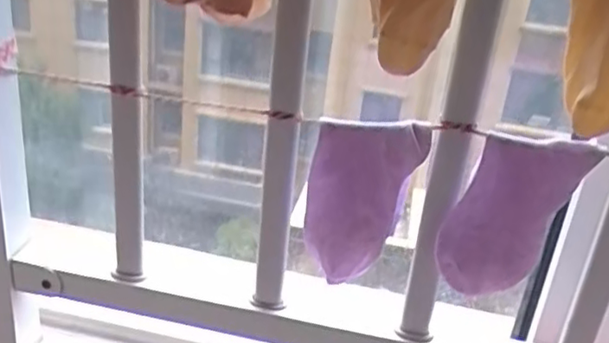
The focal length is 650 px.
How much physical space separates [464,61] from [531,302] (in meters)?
0.281

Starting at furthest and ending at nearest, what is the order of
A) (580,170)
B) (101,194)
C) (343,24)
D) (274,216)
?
(101,194)
(343,24)
(274,216)
(580,170)

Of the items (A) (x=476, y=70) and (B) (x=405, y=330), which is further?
(B) (x=405, y=330)

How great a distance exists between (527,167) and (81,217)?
658 mm

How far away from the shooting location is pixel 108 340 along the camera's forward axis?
0.695m

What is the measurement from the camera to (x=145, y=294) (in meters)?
0.568

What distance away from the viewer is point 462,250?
0.479 meters

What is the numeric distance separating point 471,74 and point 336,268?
0.173 metres

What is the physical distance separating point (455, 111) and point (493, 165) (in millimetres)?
46

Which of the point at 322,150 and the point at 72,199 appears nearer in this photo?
the point at 322,150

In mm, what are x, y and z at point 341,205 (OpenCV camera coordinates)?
(27, 25, 482)

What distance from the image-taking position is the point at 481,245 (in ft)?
1.555

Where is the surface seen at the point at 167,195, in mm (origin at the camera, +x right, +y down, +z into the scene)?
(-142, 25, 672)

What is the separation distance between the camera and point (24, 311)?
23.71 inches

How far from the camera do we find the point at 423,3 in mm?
390

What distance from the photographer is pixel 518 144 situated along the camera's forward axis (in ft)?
1.432

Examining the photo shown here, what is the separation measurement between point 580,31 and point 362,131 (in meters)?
0.155

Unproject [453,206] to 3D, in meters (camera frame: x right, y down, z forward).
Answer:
(0.108, 0.025, 0.468)

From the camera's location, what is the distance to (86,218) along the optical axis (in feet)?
2.876

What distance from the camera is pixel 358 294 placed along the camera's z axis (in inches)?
37.50

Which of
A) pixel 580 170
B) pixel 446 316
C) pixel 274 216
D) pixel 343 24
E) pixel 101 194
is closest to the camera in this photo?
pixel 580 170

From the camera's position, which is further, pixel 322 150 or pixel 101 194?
pixel 101 194

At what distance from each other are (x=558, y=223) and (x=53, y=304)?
1.717 ft
